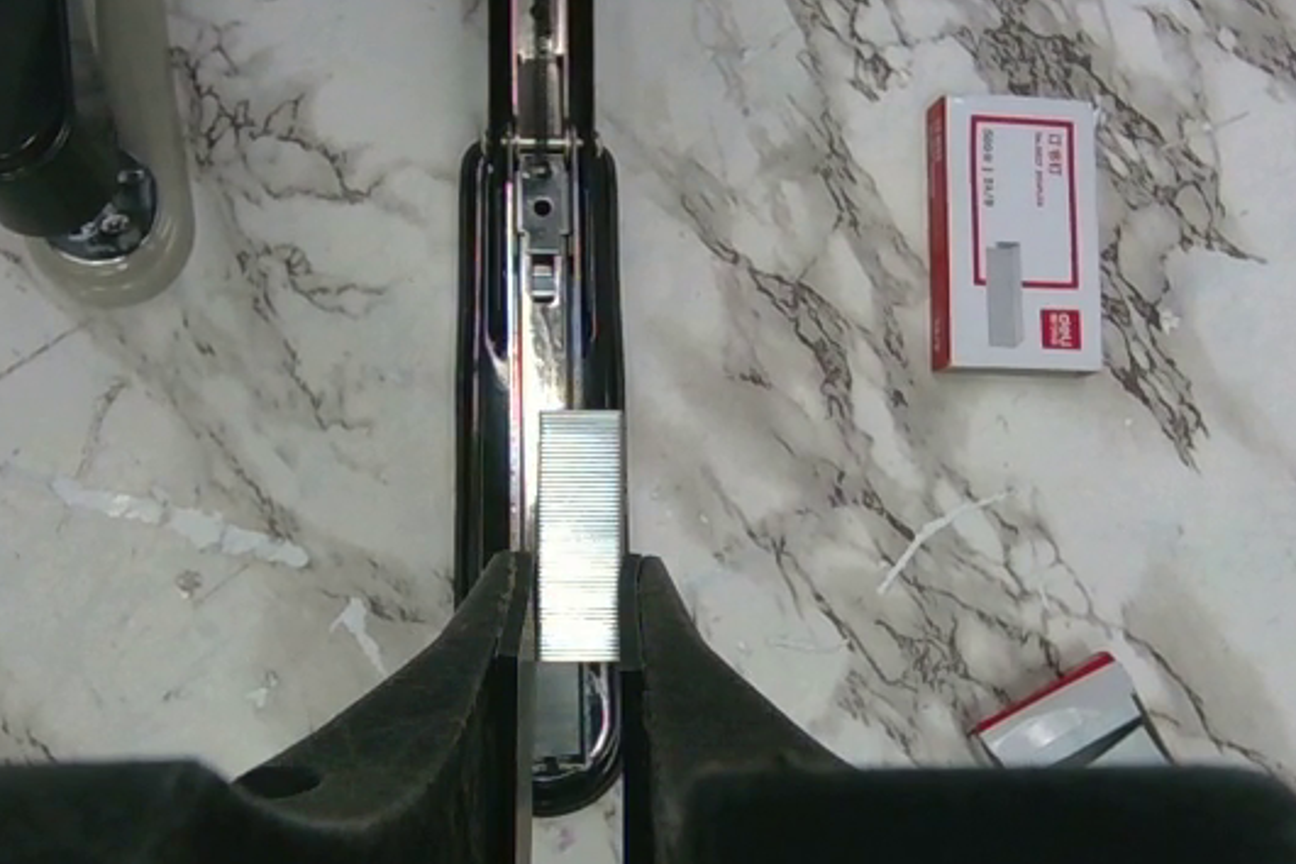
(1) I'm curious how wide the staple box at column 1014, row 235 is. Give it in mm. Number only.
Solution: 41
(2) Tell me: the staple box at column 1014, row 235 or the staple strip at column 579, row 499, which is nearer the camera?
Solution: staple strip
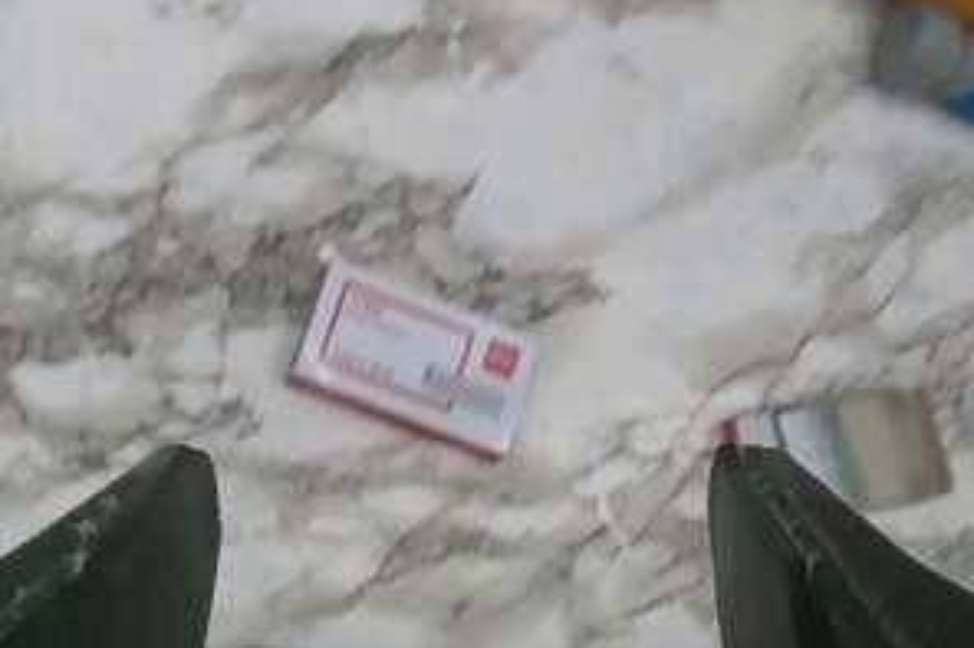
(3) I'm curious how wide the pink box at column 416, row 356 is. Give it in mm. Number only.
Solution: 38
